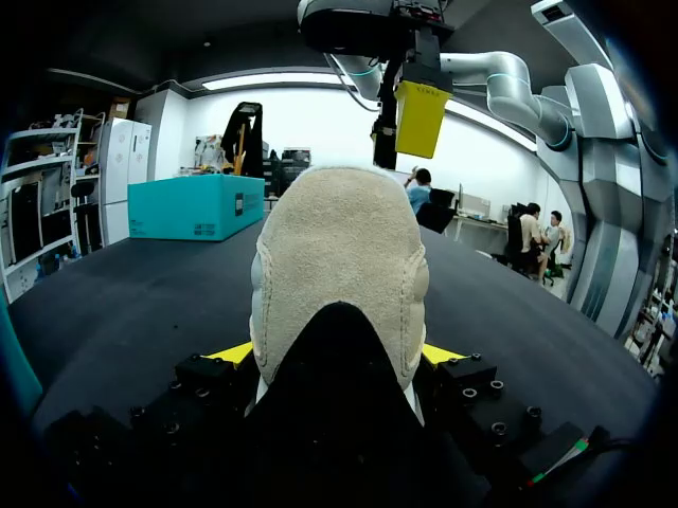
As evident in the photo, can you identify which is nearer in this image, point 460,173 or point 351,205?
point 351,205

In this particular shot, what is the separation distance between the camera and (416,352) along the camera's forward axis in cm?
8.4

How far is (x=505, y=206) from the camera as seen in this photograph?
10.668ft

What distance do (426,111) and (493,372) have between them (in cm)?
11.8

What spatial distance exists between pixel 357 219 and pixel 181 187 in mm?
461

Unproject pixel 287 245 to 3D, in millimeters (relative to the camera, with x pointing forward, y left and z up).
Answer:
(83, 19, 5)

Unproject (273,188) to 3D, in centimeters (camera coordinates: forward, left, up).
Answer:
(264.6, 79.8, 88.7)

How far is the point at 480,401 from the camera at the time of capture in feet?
0.171

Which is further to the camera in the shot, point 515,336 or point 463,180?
point 463,180

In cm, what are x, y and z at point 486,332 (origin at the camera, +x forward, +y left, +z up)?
(18.5, -15.4, -7.6)

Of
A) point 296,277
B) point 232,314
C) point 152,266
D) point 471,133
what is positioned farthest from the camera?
point 471,133

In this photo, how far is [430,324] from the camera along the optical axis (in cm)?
20.3

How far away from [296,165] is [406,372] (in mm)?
2831

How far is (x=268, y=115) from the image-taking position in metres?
2.677

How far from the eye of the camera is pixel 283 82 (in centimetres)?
239.2

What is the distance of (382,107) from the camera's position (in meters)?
0.177

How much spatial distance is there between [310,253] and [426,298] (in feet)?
0.709

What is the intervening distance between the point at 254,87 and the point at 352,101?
151.1cm

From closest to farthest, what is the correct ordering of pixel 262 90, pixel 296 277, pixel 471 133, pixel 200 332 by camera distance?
pixel 296 277 < pixel 200 332 < pixel 262 90 < pixel 471 133

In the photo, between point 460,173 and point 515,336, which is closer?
point 515,336

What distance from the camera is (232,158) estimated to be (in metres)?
2.144

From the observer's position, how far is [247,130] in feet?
6.764

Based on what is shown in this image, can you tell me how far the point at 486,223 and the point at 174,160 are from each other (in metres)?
4.987
